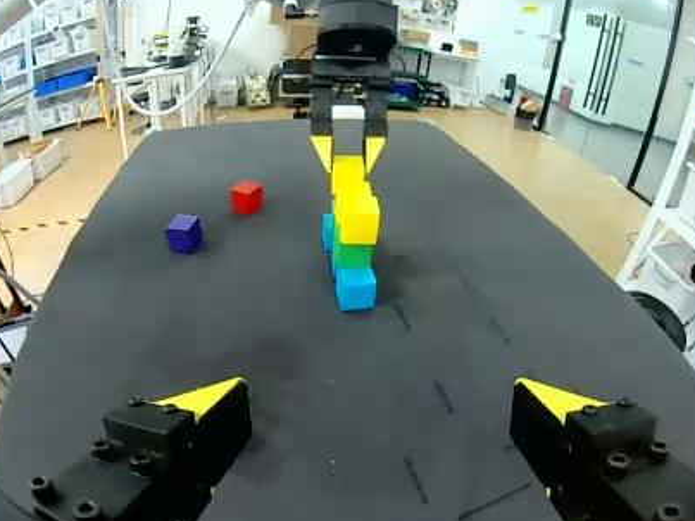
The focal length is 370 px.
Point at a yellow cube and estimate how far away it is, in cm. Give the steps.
Pixel: (357, 213)
Opposite edges: (357, 197), (357, 244)
Size in the image = 244 - 197 = 47 px
Real size ≈ 3.9 cm
Distance from the camera = focal length × real size / size in the image = 370 × 3.9 / 47 = 30.7 cm
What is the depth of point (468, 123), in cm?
381.4
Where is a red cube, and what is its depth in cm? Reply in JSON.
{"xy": [247, 195], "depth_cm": 41.4}
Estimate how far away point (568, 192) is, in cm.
264.8
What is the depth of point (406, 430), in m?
0.23
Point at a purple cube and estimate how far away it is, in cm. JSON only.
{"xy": [185, 230], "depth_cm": 33.7}
